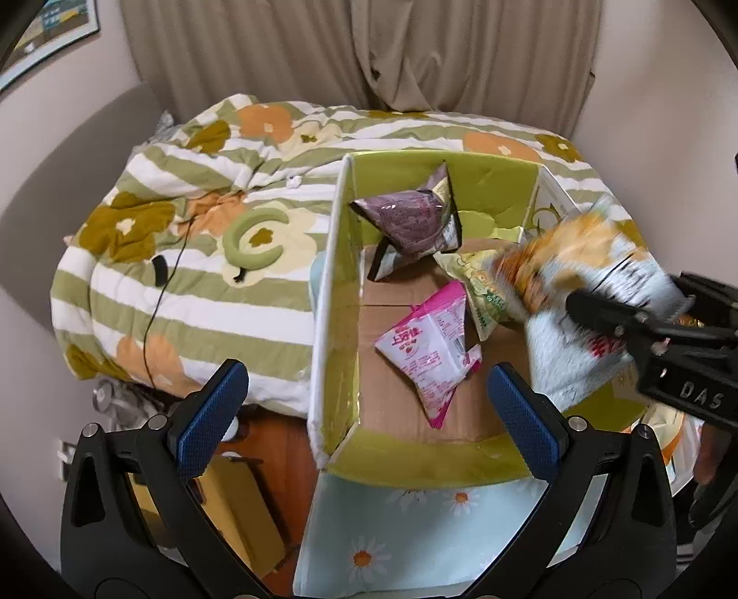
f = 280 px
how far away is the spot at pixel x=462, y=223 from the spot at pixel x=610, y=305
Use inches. 10.9 inches.
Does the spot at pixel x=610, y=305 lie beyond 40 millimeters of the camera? Yes.
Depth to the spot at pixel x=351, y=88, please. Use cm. 108.4 centimeters.
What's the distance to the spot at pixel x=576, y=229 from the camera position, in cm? 12.7 centimeters.
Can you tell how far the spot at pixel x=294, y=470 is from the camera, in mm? 826 millimeters.
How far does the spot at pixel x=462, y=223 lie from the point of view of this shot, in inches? 14.0 inches.
